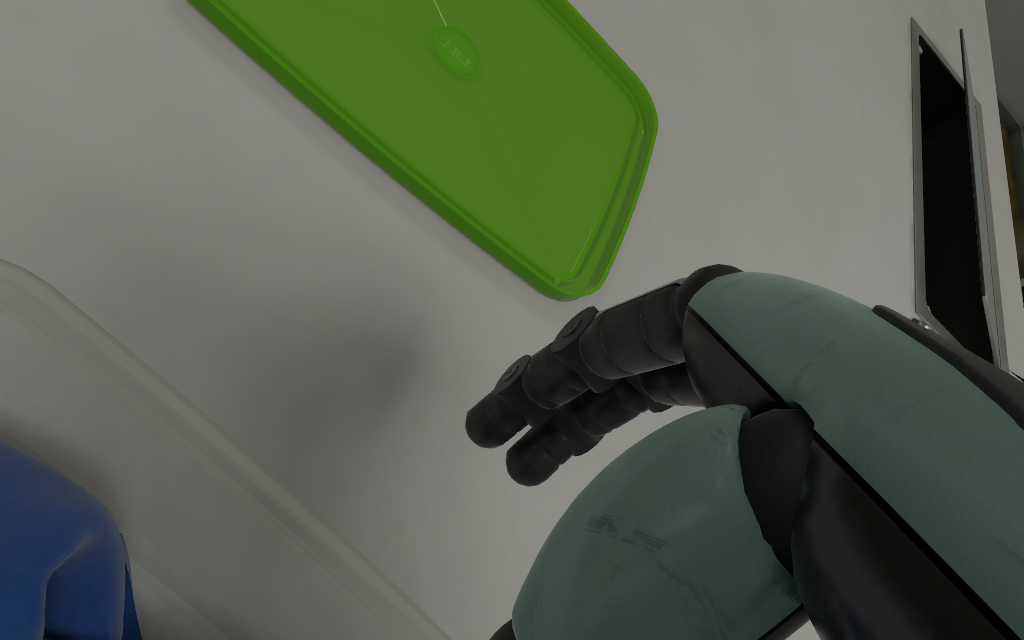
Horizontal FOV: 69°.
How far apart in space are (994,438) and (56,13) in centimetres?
27.1

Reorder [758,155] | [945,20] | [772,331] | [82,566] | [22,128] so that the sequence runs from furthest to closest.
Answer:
[945,20] → [758,155] → [22,128] → [82,566] → [772,331]

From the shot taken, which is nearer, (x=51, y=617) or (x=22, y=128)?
(x=51, y=617)

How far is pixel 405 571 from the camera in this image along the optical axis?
241 mm

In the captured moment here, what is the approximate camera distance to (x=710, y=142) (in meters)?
0.447

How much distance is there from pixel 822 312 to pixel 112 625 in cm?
16.5

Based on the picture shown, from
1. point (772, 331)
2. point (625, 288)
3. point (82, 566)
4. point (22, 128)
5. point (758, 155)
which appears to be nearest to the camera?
point (772, 331)

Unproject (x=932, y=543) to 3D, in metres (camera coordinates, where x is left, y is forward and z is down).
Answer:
(-0.032, 0.057, 0.017)

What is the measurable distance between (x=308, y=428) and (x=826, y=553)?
0.196 m

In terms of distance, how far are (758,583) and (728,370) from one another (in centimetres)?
2.8

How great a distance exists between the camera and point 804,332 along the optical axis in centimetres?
8.6

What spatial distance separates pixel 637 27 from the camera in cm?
43.9

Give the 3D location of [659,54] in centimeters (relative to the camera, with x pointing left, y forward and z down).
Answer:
(-8.9, 44.5, -16.0)

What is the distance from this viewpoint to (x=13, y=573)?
0.442ft

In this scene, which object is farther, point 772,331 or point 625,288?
point 625,288

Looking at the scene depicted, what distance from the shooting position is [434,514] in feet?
0.834

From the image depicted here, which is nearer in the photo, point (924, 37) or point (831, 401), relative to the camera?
point (831, 401)

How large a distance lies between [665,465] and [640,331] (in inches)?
2.21

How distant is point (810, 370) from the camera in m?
0.079

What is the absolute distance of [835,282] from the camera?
48.6 centimetres

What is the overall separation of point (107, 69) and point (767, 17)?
1.573 feet

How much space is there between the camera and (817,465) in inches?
2.75

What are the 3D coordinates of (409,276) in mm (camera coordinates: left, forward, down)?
(39, 280, -16)
